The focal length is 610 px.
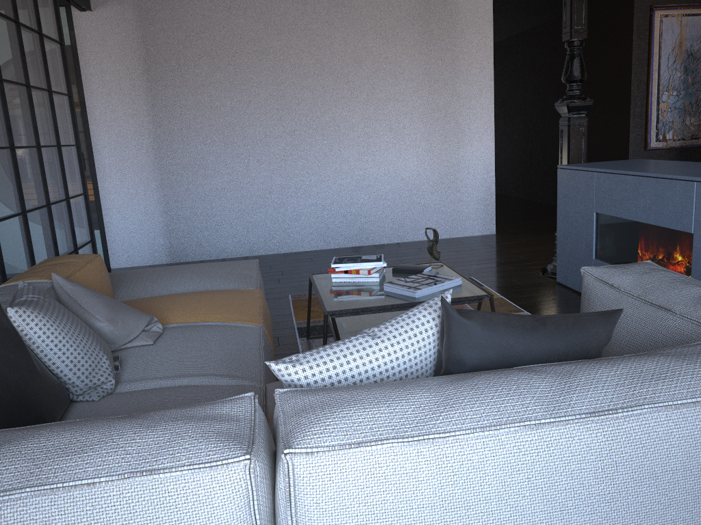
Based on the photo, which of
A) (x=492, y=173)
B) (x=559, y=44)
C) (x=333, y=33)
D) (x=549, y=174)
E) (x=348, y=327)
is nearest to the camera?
(x=348, y=327)

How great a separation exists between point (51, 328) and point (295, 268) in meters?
3.65

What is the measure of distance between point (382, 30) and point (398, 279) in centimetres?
365

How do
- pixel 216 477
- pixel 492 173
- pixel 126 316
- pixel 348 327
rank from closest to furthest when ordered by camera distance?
pixel 216 477, pixel 126 316, pixel 348 327, pixel 492 173

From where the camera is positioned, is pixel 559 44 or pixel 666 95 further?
pixel 559 44

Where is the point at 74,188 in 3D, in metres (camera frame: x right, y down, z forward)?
(-2.07, -0.59, 4.56)

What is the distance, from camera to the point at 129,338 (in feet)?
7.36

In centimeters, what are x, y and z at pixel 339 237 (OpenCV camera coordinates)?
(-11, -30, 623)

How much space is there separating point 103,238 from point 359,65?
3.00 metres

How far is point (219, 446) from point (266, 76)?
5.27 metres

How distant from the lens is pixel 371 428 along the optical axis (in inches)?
41.4

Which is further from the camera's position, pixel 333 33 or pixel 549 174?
pixel 549 174

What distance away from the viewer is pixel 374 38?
5876mm

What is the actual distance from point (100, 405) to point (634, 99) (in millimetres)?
6318

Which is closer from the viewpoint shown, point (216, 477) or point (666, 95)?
point (216, 477)

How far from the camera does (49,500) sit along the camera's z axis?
0.96 m

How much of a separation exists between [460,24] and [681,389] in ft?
18.1

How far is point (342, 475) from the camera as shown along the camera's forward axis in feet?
3.32

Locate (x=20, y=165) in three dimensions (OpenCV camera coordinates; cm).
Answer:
(-194, -59, 357)

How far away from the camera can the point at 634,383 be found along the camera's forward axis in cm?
115

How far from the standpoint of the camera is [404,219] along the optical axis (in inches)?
248

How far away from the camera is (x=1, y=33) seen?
3.47 metres

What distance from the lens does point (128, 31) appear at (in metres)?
5.54
